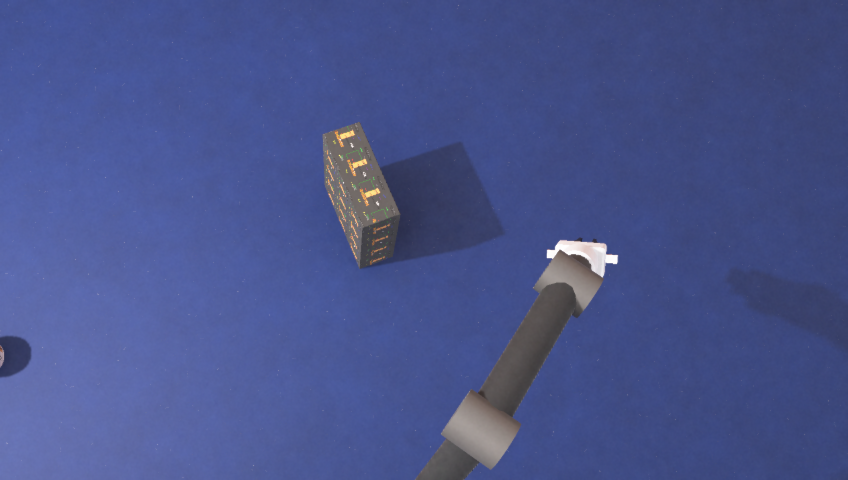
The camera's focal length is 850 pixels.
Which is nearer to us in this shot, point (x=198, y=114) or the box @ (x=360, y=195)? the box @ (x=360, y=195)
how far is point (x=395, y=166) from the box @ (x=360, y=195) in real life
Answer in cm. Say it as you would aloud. twenty-six centimetres
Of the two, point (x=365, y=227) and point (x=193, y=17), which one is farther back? point (x=193, y=17)
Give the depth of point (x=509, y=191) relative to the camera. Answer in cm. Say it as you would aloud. one hundred fifty-three centimetres
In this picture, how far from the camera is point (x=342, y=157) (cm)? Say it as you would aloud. one hundred thirty centimetres
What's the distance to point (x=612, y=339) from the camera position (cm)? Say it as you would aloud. one hundred forty-six centimetres
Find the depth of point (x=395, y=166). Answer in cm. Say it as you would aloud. one hundred fifty-three centimetres
